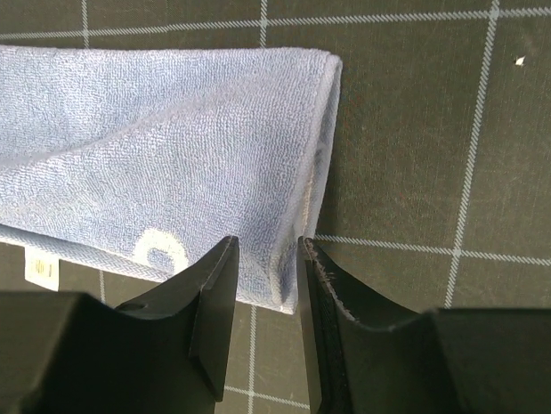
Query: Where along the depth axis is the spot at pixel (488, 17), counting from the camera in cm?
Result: 15.0
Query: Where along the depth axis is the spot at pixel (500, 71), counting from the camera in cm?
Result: 15.3
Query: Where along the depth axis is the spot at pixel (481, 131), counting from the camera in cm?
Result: 15.9
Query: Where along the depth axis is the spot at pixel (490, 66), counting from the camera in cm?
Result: 15.4
